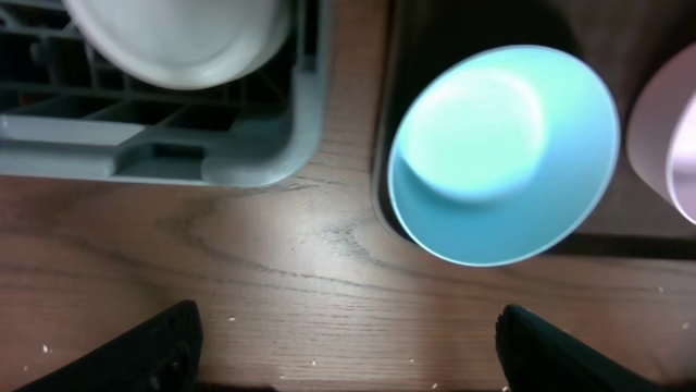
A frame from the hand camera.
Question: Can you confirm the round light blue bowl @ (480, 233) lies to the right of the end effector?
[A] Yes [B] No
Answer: A

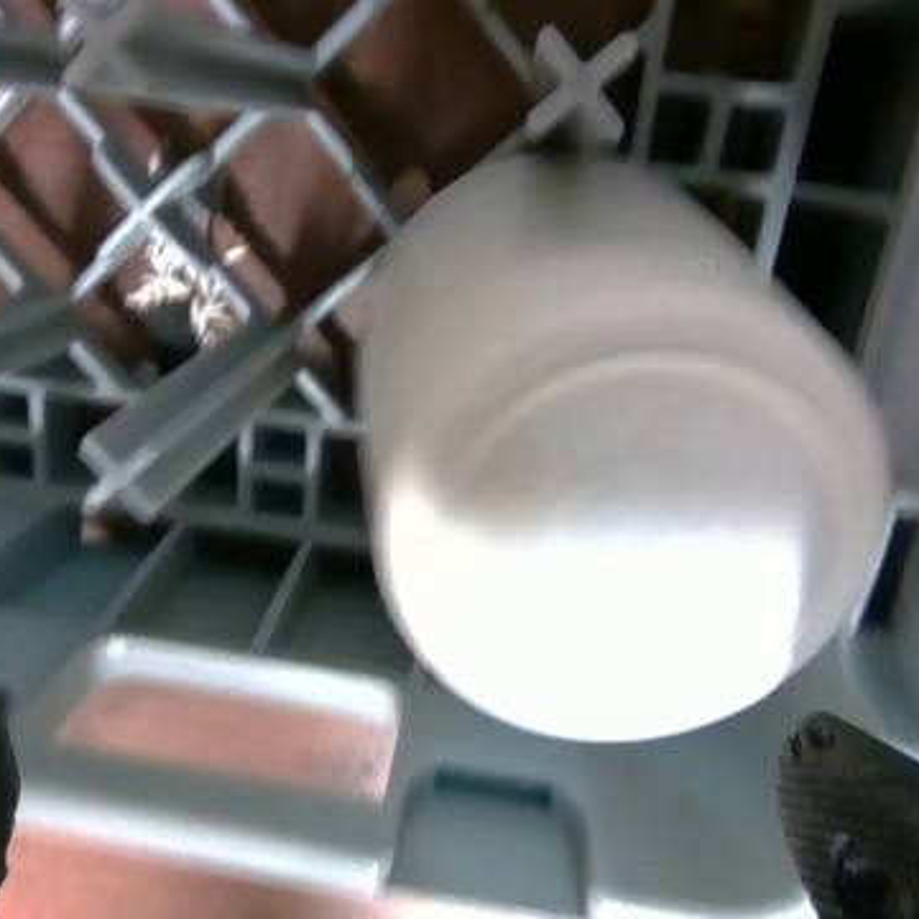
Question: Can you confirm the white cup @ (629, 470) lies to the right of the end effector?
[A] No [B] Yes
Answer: B

